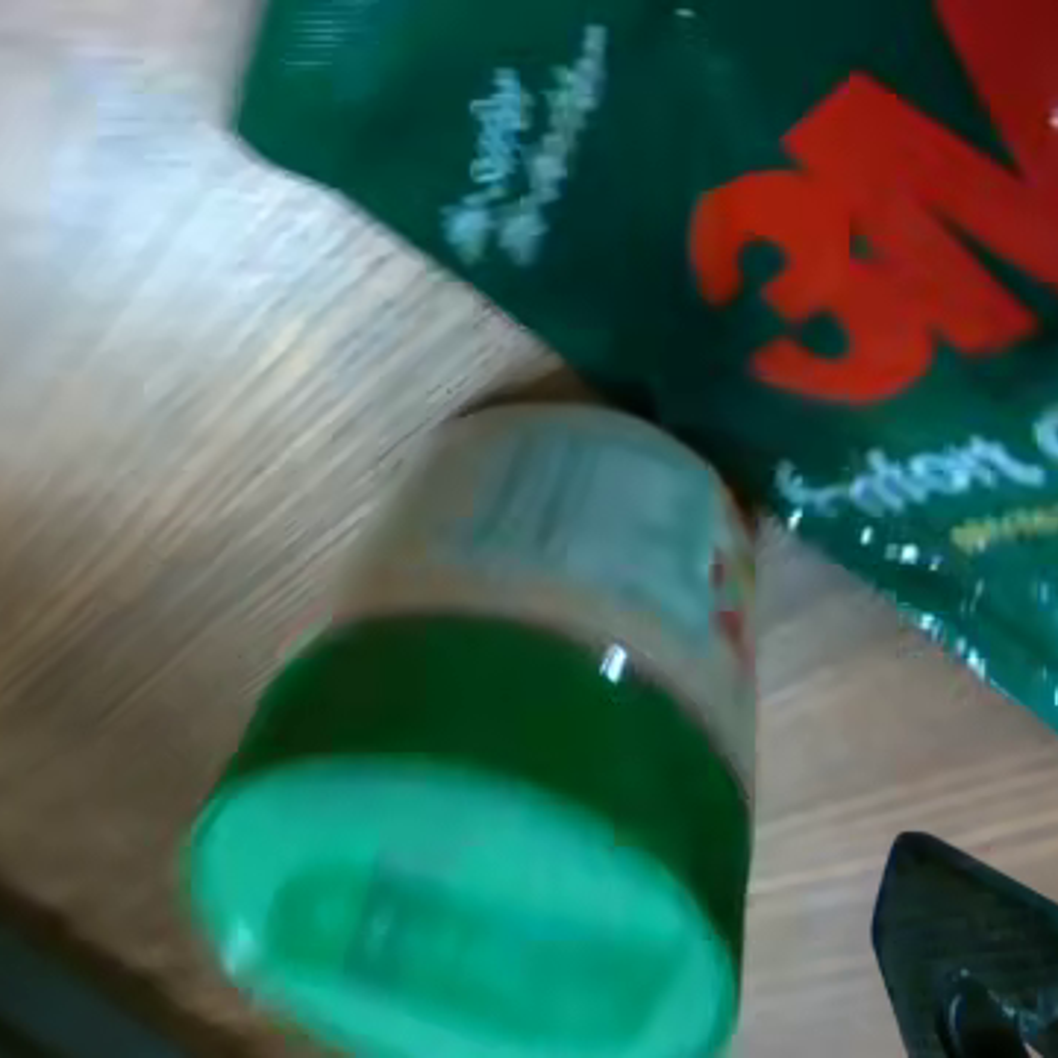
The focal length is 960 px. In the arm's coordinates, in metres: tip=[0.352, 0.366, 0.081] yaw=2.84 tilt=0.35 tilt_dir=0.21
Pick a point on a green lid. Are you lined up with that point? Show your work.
Green lid: pixel (486, 794)
Spot straight below the gripper: (436, 819)
Offset right in the image ≈ 0.005 m
Offset up in the image ≈ 0.006 m
Image right, in the arm's axes = (cos(yaw), sin(yaw)) = (cos(2.84), sin(2.84)) = (-0.955, 0.297)
Image up, in the arm's axes = (-sin(yaw), cos(yaw)) = (-0.297, -0.955)
Move = offset right × image right + offset up × image up = 0.005 × (-0.955, 0.297) + 0.006 × (-0.297, -0.955) = (-0.007, -0.004) m
New position = tip + move = (0.352, 0.366) + (-0.007, -0.004) = (0.345, 0.362) m
Distance to move = √((-0.007)² + (-0.004)²) = 0.008 m
Lined up (within 0.02 m)? 0.008 < 0.02, so yes
